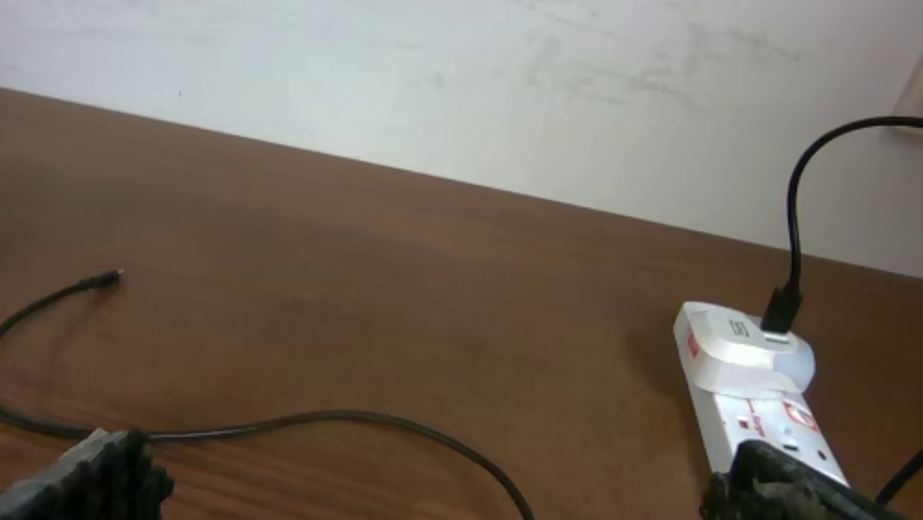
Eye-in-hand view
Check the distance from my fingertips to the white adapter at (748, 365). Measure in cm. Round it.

30

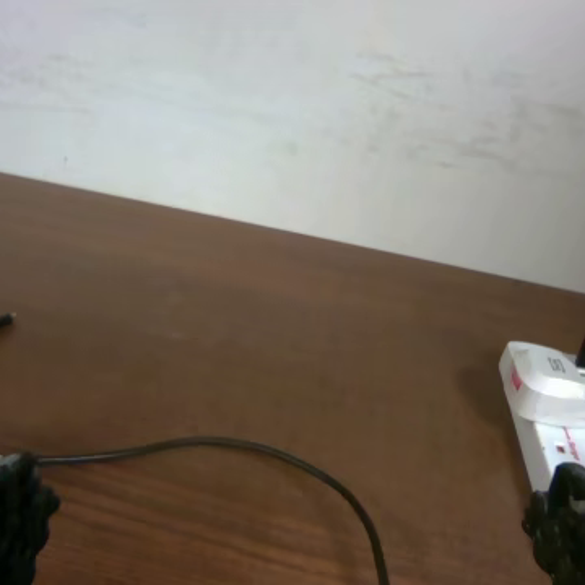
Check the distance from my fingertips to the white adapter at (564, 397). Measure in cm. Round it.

30

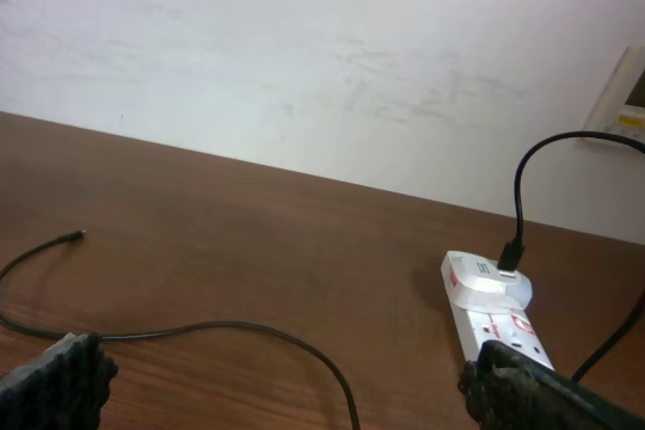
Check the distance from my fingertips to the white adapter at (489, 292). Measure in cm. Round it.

30

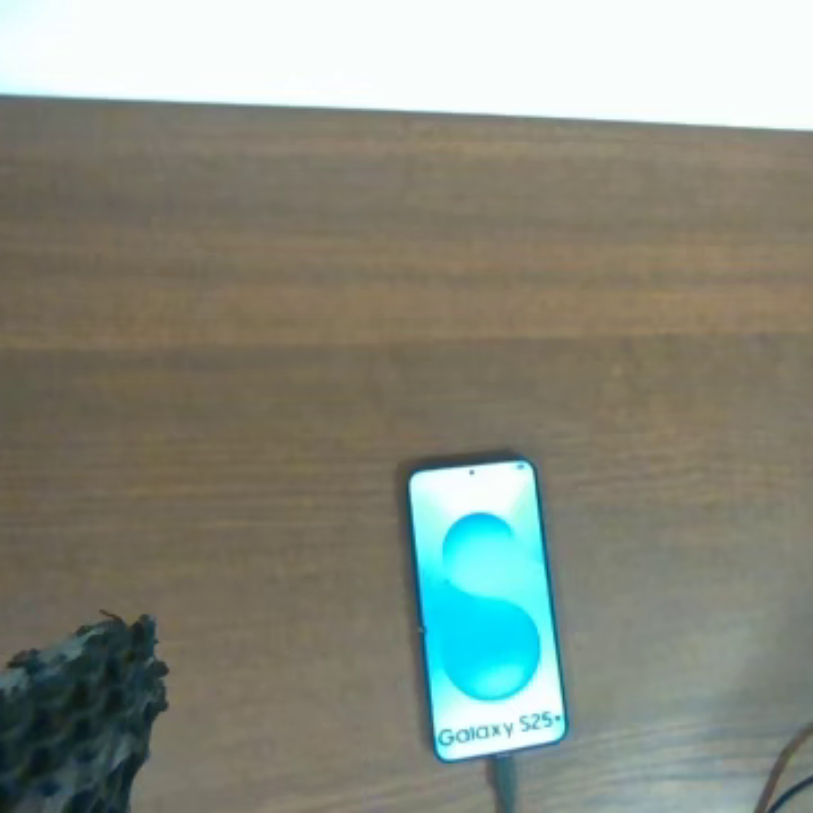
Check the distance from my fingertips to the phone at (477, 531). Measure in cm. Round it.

32

